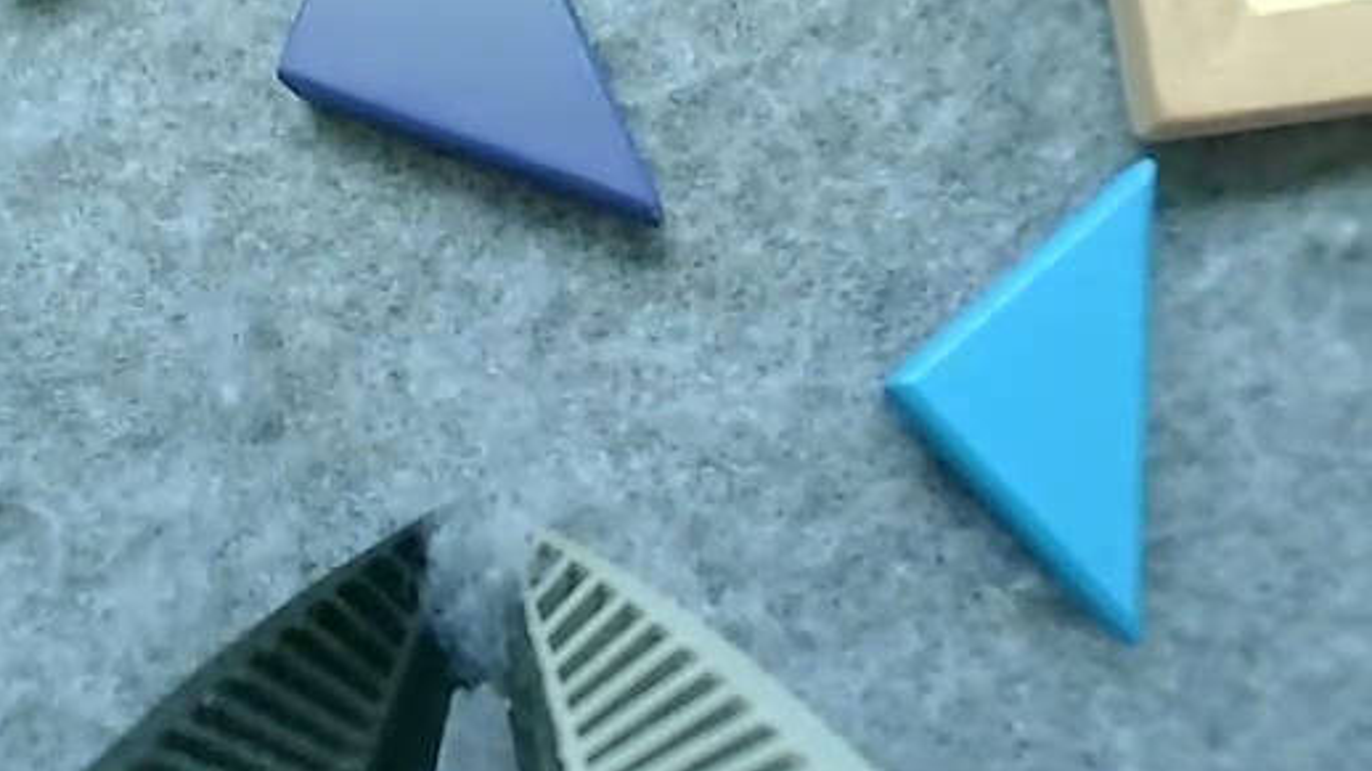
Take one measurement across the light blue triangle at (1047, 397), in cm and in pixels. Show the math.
True span ≈ 2.4 cm
Opposite edges: (888, 393), (1147, 400)
Span in the image = √((1147 - 888)² + (400 - 393)²) = 259 px
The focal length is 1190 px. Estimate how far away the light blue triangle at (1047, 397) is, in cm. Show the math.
Distance from the camera = focal length × true span / span in the image = 1190 × 2.4 / 259 = 11.0 cm
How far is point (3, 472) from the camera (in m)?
0.14
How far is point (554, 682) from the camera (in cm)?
10.2
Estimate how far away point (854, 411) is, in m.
0.13
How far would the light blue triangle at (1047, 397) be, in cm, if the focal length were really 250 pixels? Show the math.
Distance from the camera = focal length × true span / span in the image = 250 × 2.4 / 259 = 2.3 cm
